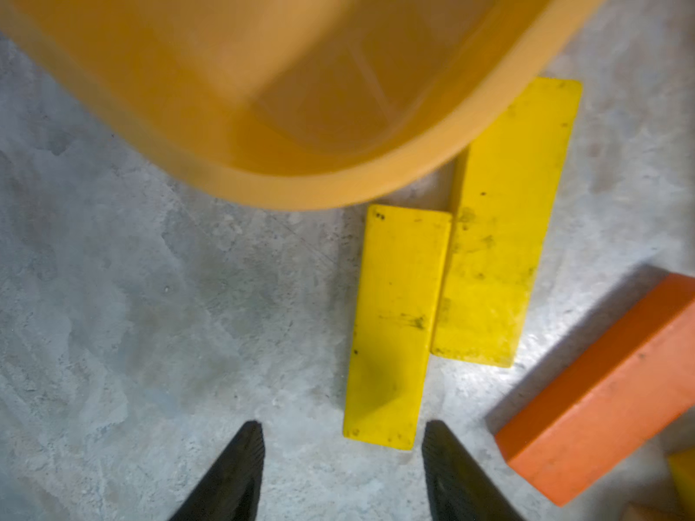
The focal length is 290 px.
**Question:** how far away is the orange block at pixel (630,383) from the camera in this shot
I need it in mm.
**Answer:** Around 102 millimetres.

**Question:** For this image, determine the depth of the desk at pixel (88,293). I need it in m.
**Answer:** Around 0.138 metres.

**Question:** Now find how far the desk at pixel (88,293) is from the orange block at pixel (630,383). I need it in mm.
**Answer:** Around 226 millimetres.

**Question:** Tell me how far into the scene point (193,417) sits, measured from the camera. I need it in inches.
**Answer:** Around 5.6 inches.

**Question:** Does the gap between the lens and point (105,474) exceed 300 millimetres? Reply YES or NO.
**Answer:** NO.

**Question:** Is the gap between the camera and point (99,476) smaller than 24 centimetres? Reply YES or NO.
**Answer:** YES.

